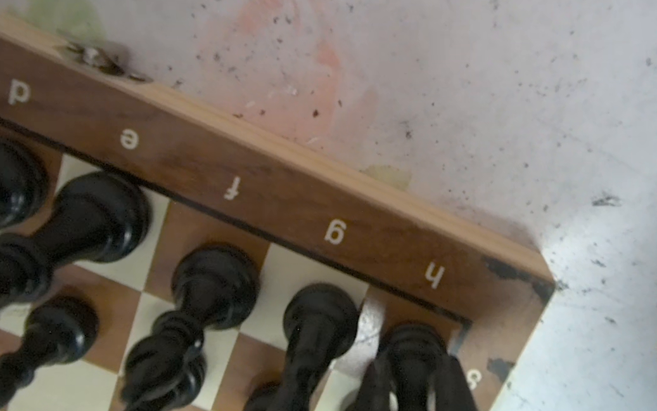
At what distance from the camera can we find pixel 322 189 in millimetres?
102

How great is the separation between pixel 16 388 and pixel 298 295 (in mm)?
61

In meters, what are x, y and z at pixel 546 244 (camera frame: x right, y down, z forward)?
(0.060, 0.010, 0.110)

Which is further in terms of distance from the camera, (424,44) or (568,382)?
(568,382)

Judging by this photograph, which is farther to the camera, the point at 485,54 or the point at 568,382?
the point at 568,382

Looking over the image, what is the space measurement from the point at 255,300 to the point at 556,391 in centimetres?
9.2

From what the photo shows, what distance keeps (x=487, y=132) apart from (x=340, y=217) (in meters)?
0.042

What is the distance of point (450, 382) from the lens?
0.283ft

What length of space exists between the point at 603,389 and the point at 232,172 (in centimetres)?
12.1

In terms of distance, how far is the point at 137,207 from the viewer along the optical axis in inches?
4.30

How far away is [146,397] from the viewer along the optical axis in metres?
0.088

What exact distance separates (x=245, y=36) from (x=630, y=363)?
5.39 inches

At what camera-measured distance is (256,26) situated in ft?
0.349

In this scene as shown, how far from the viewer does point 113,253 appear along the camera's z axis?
0.111 meters

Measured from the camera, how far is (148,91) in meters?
0.109

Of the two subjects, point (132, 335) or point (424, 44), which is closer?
point (424, 44)

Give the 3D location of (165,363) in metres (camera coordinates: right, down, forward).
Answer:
(-0.027, 0.025, 0.088)

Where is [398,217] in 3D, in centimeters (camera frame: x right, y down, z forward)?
(1.7, 0.2, 10.0)

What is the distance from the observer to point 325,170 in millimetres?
106

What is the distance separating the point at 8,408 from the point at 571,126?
6.56 inches

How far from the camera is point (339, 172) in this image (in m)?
0.108
